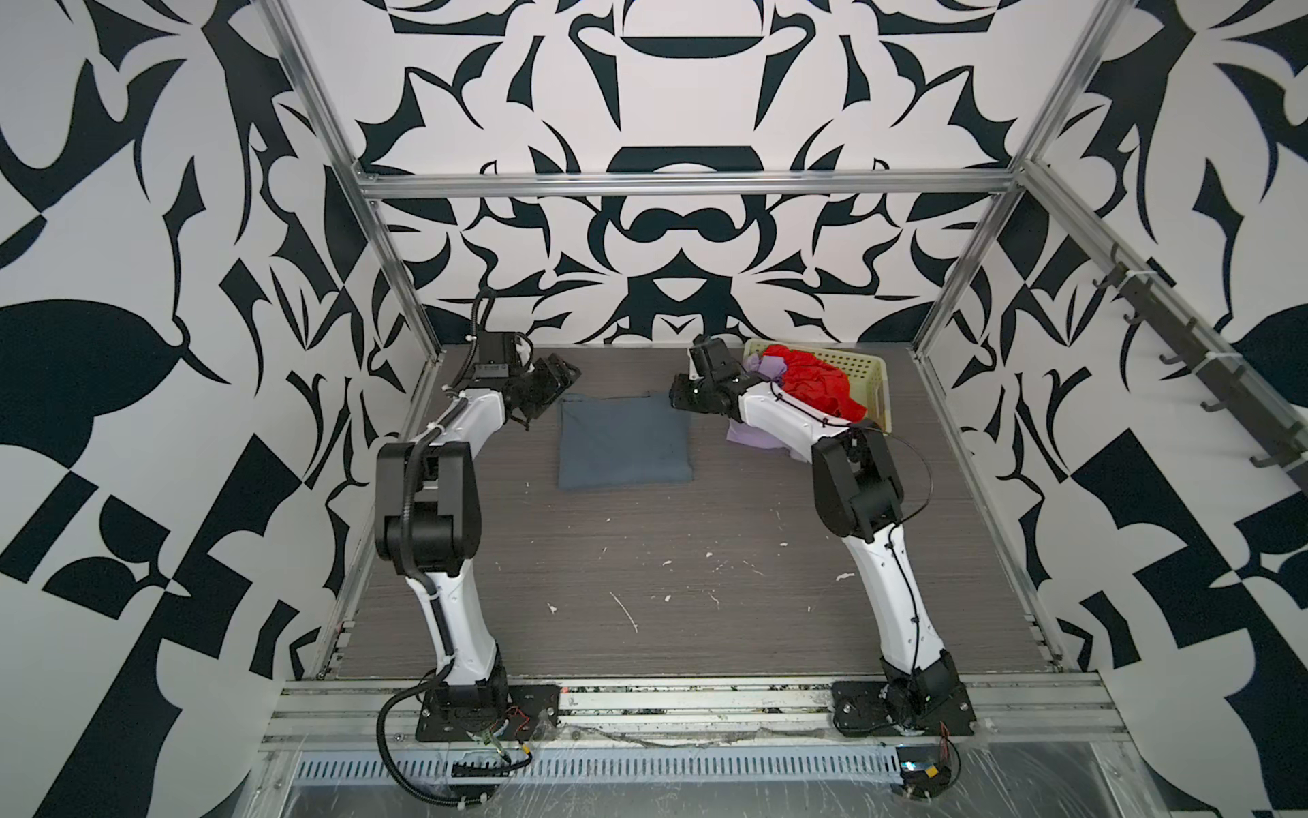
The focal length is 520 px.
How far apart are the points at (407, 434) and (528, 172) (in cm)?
61.9
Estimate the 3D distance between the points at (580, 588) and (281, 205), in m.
0.762
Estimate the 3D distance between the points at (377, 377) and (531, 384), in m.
0.409
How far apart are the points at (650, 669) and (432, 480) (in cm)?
46.0
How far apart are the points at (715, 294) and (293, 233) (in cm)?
79.0
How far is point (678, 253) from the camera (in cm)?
109.7
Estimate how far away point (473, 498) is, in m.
0.579
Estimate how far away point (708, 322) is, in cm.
123.7
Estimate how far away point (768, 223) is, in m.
1.043
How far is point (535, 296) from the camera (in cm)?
119.0
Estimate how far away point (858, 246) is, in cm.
107.7
